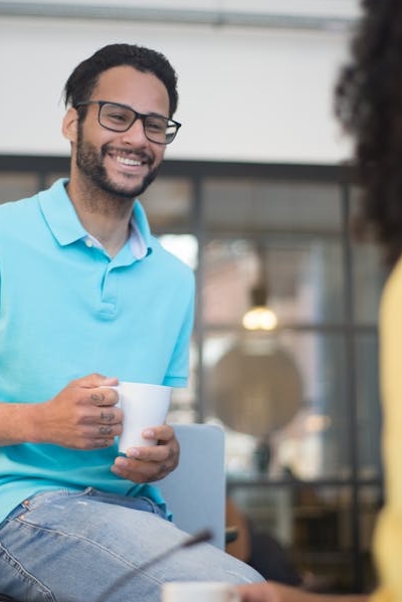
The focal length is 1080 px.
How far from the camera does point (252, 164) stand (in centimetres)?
525

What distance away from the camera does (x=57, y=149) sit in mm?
4967

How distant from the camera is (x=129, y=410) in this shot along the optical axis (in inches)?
61.8

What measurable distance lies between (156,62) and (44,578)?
1030mm

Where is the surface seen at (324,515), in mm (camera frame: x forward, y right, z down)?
(5517, 621, 1081)

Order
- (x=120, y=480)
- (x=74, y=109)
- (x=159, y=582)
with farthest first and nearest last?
(x=74, y=109), (x=120, y=480), (x=159, y=582)

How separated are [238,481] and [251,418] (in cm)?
104

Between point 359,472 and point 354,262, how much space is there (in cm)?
108

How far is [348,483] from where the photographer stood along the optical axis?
5.45 m

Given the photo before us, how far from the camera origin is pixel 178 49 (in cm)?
513

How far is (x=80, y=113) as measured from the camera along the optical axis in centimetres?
211

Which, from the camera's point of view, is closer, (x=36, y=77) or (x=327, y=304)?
(x=36, y=77)

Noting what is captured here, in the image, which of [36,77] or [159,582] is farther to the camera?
[36,77]

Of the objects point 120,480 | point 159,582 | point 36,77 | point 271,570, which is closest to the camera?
point 159,582

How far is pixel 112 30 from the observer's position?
5.08m

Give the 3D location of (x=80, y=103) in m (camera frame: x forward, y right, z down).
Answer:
(2.12, -0.24, -0.39)

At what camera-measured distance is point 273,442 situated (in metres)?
6.16

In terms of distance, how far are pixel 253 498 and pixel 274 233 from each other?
1487 mm

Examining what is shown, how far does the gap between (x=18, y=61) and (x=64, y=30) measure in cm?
26

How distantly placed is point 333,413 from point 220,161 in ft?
5.22

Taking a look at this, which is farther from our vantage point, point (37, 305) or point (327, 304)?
point (327, 304)

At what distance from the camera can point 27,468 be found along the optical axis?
173 centimetres

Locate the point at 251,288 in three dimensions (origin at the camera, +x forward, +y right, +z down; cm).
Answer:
(610, 29, -7)
